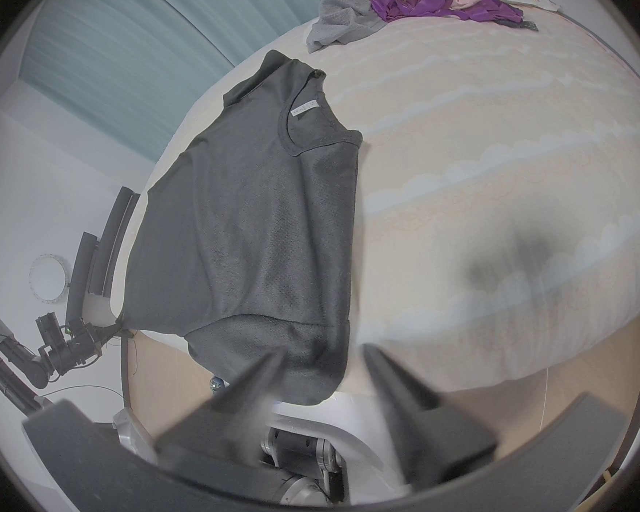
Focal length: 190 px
<question>What depth would a depth sensor at the camera report for point <284, 95>? I need it in millimetres. Just the number.</question>
<answer>219</answer>
<question>which of point <479, 355> and point <313, 222> does the camera see from farther away</question>
<answer>point <313, 222></answer>
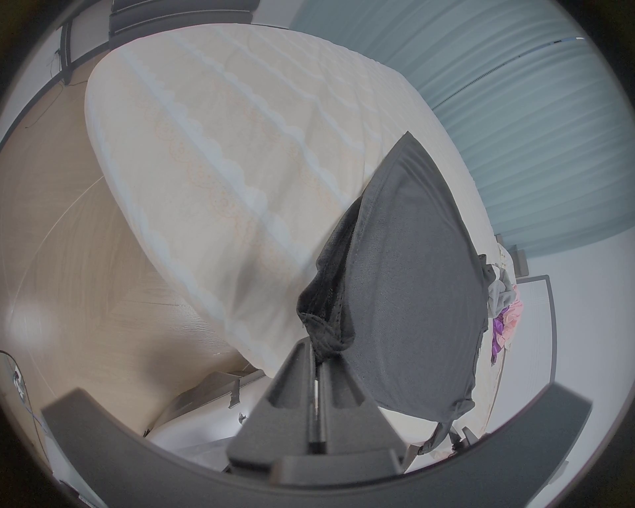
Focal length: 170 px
<question>What depth would a depth sensor at the camera report for point <263, 240>? I need it in millimetres. Just the number.</question>
<answer>122</answer>
<question>which of point <378, 249> and point <190, 213> does the camera see from farther away</question>
<answer>point <378, 249></answer>
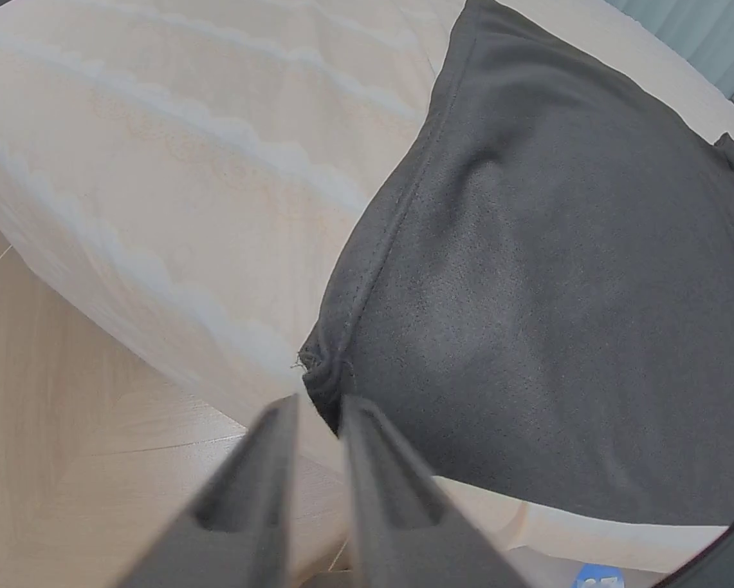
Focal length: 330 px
<question>What depth would a depth sensor at the camera report for point <518, 98>? I need it in millimetres. Just the number.</question>
<answer>206</answer>
<question>which of point <296, 4> and point <177, 125> does the camera see from farther away</question>
<answer>point <296, 4></answer>
